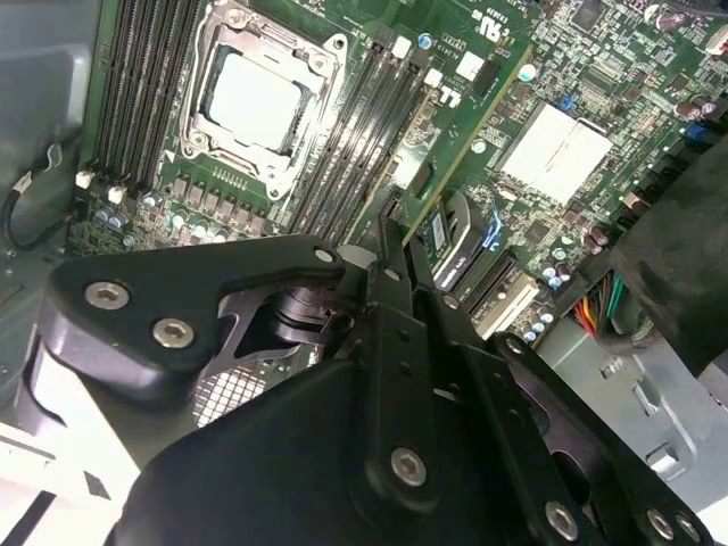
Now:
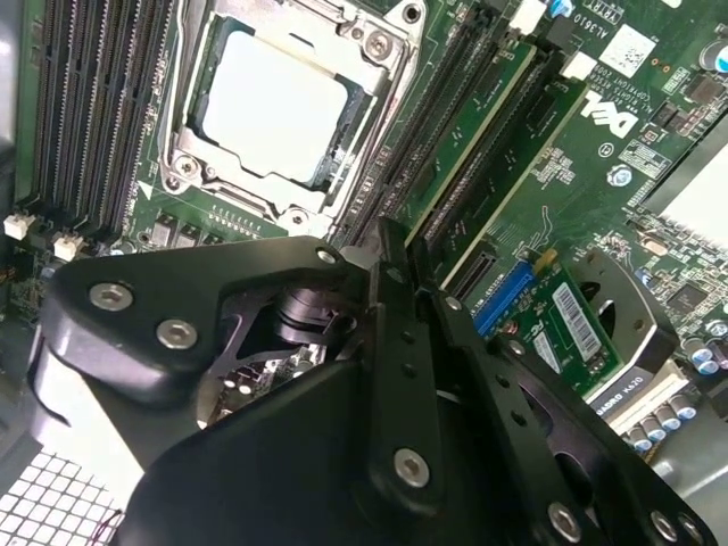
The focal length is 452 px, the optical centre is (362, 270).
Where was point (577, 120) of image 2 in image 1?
[447, 109]
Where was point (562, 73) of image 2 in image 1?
[424, 81]
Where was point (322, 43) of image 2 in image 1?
[284, 61]
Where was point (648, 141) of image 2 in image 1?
[494, 124]
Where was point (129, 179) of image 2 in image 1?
[159, 148]
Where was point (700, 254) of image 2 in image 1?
[539, 200]
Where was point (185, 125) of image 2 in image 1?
[198, 112]
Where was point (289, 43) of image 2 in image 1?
[264, 61]
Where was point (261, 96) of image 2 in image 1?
[246, 93]
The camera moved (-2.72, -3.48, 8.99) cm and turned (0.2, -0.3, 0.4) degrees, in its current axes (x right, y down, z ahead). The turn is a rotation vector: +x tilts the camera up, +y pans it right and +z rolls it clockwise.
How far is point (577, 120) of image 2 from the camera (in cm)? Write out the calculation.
In image 1: (447, 109)
Lens distortion: small
With the camera's turn undone = (447, 109) rotated by (-0.2, 0.3, -0.4) degrees = (448, 110)
Parallax in x = 448 - 577 = -129 px
Pixels from centre = 448 - 362 = 86 px
Depth = (focal length * move right - pixels from centre * move ahead) / parallax = (452 * (-2.72) - 86 * 8.99) / (-129) = (-1229.44 - 773.14) / (-129) = -2002.58 / (-129) = 15.5 cm
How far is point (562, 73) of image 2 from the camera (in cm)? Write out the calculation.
In image 1: (424, 81)
Lens distortion: small
With the camera's turn undone = (424, 81) rotated by (-0.2, 0.3, -0.4) degrees = (425, 82)
Parallax in x = 425 - 562 = -137 px
Pixels from centre = 425 - 362 = 63 px
Depth = (focal length * move right - pixels from centre * move ahead) / parallax = (452 * (-2.72) - 63 * 8.99) / (-137) = (-1229.44 - 566.37) / (-137) = -1795.81 / (-137) = 13.1 cm
